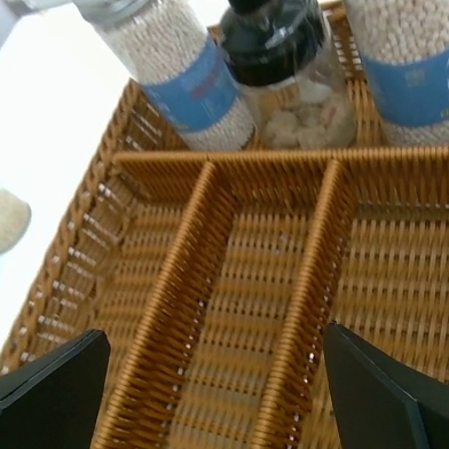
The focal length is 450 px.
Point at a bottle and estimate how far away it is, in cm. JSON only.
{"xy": [280, 54], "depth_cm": 23.5}
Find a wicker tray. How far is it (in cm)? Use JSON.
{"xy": [213, 262], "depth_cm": 30.8}
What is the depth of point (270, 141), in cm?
30.2
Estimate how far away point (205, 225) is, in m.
0.29
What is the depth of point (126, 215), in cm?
36.2
